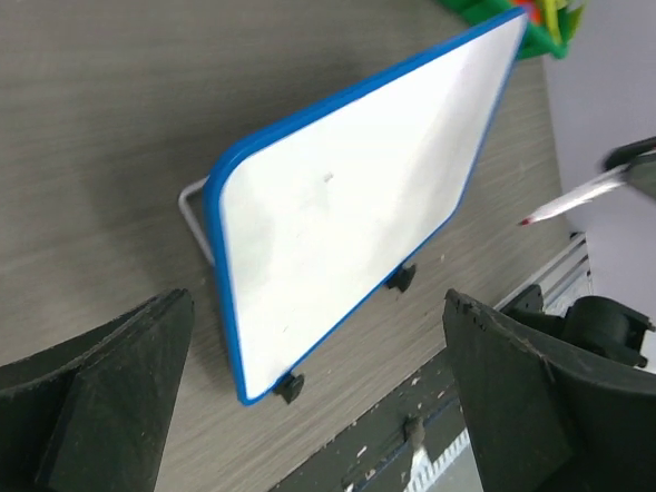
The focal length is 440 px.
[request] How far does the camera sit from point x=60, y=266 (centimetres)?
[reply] approximately 25.0 centimetres
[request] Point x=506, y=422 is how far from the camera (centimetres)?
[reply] approximately 10.0 centimetres
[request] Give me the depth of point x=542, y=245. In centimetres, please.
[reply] approximately 66.0 centimetres
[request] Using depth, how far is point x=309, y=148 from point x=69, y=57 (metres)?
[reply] approximately 0.170 metres
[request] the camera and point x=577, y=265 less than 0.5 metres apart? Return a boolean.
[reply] false
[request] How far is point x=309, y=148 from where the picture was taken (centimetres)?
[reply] approximately 19.5 centimetres
